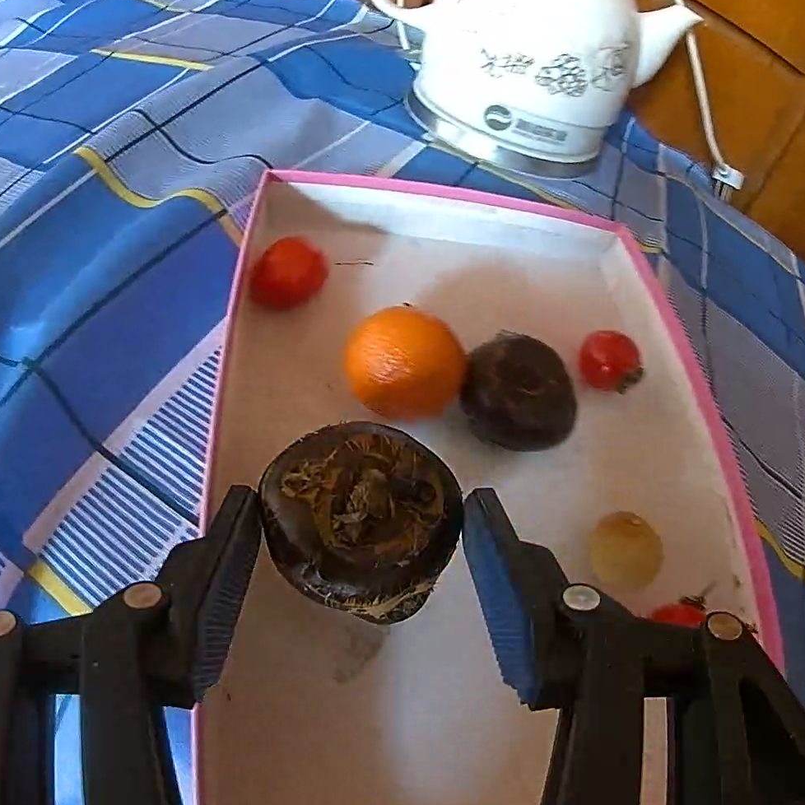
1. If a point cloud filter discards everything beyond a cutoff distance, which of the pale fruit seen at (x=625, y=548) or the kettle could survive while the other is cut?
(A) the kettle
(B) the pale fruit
B
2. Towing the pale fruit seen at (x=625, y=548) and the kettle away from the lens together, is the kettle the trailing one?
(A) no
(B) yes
A
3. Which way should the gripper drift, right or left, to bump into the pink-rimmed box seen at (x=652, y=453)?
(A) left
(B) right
B
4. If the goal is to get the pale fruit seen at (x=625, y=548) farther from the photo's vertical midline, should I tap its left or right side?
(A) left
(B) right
A
